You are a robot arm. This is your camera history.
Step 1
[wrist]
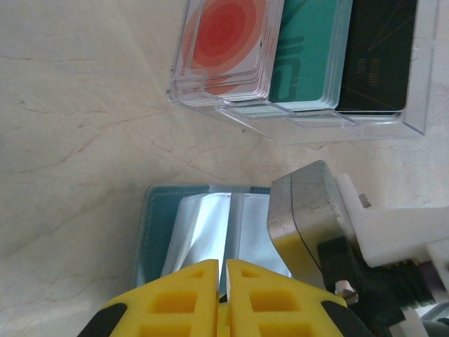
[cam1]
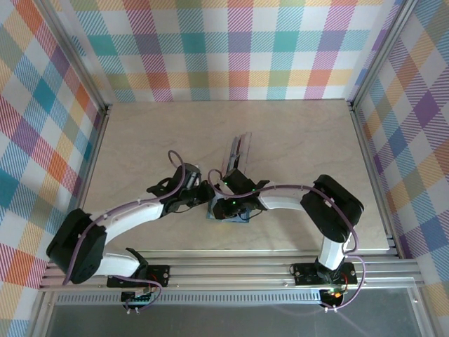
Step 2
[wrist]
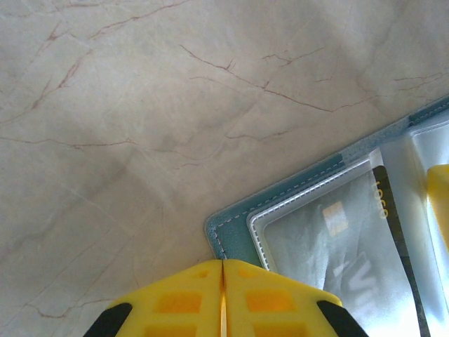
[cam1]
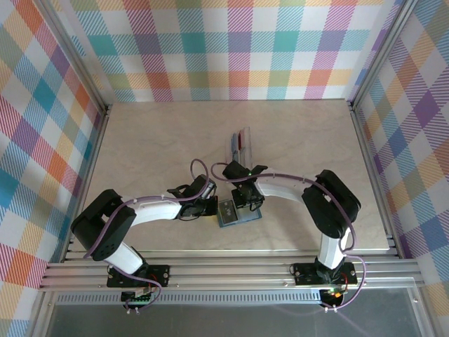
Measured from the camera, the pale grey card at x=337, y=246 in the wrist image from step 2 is 0.103 m away.
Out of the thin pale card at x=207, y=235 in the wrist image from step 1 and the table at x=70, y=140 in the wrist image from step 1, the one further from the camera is the thin pale card.
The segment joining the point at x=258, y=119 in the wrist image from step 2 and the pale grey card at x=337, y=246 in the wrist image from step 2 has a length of 0.057 m.
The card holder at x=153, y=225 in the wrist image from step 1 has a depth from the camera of 0.160 m.
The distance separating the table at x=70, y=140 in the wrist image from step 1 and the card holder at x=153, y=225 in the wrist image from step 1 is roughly 0.063 m.
